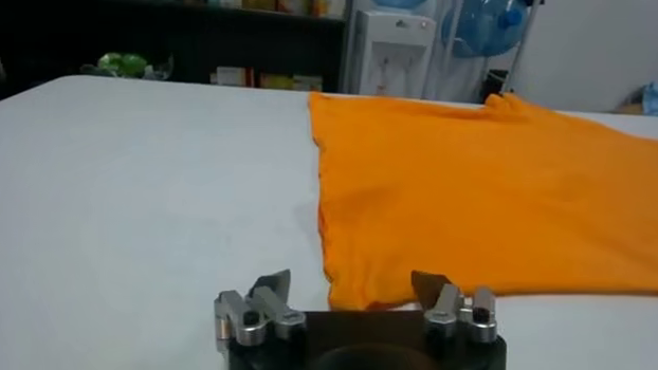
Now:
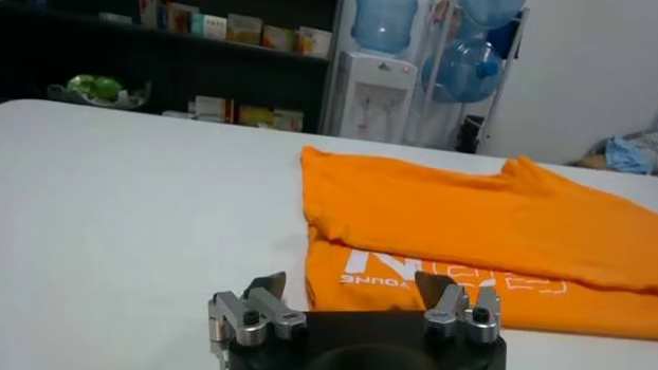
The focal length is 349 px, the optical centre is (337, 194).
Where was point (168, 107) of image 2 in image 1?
[192, 80]
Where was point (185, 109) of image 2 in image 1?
[208, 81]
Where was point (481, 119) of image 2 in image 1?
[505, 73]
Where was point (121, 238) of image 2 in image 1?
[166, 183]
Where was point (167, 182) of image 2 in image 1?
[199, 139]
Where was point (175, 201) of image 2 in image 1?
[207, 154]
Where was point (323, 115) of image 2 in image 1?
[341, 79]
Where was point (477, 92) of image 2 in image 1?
[500, 44]
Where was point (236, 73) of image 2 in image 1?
[254, 41]
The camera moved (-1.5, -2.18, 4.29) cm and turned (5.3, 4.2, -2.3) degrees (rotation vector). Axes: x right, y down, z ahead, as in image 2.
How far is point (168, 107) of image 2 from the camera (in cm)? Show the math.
In image 1: (192, 80)
Lens distortion: small
Without the rotation = (192, 80) rotated by (-5.3, -4.2, 2.3) degrees = (170, 105)
Parallax in x = 170 − 168 = 2 px, too small to triangulate
Depth ≈ 173.0 cm
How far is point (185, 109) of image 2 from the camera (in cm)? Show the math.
In image 1: (208, 81)
Lens distortion: small
Without the rotation = (208, 81) rotated by (-5.3, -4.2, 2.3) degrees = (186, 107)
Parallax in y = 107 − 109 = -2 px, too small to triangulate
Depth ≈ 174.7 cm
